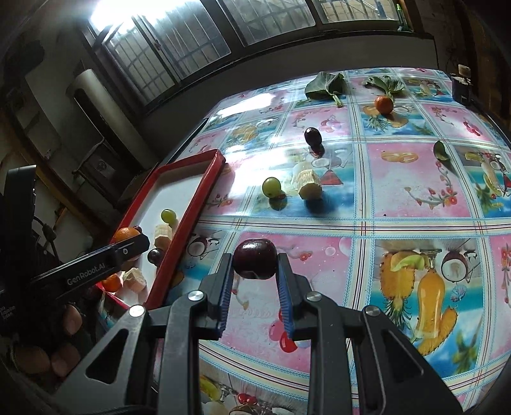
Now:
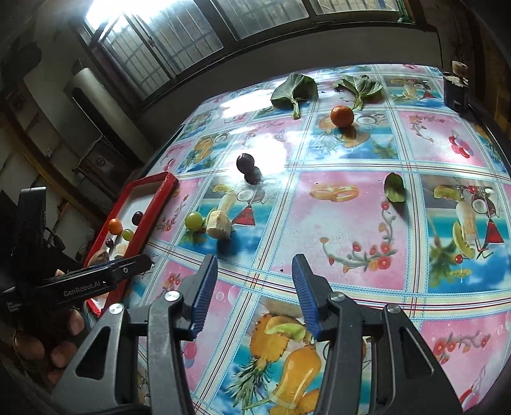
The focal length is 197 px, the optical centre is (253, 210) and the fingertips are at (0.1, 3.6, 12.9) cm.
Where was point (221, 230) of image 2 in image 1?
[318, 186]
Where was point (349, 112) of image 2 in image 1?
[390, 102]
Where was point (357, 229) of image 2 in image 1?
[427, 180]
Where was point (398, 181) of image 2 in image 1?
[442, 148]
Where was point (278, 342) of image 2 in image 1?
[406, 275]
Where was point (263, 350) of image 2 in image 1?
[395, 289]
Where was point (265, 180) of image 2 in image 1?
[336, 150]
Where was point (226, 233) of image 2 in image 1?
[319, 191]
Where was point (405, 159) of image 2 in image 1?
[439, 135]
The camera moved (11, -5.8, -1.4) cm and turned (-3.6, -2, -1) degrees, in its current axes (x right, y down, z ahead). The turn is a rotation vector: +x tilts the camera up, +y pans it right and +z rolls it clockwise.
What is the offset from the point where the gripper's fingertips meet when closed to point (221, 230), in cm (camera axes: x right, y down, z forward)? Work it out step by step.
Same point in image 1: (318, 186)
Lens distortion: small
Without the rotation = (318, 186) rotated by (3.6, 2, 1) degrees = (327, 174)
Disparity in x = 327 - 221 = 106 px
Pixels from centre = 327 - 253 = 74 px
Depth = (focal length * move right - pixels from centre * move ahead) / disparity = (197 * 11 - 74 * (-1.4)) / 106 = (2167 - (-103.6)) / 106 = 2270.6 / 106 = 21.4 cm
Right of the camera = (x - centre x) * depth / focal length = (221 - 253) * 21.4 / 197 = -3.5 cm
Down from the camera = (y - centre y) * depth / focal length = (230 - 210) * 21.4 / 197 = 2.2 cm
From the fingertips = (right, down, depth) - fingertips = (-3.5, 2.2, 21.4) - (0.1, 3.6, 12.9) = (-3.6, -1.4, 8.5) cm
Between the fingers? no
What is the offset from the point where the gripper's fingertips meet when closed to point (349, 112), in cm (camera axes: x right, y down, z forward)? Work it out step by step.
Same point in image 1: (390, 102)
Lens distortion: too large to triangulate
Depth ~ 22.9 cm
Right of the camera ~ 13.6 cm
Down from the camera ~ -13.8 cm
From the fingertips = (right, down, depth) - fingertips = (13.6, -13.8, 22.9) - (0.1, 3.6, 12.9) = (13.5, -17.4, 10.0) cm
Between the fingers? no
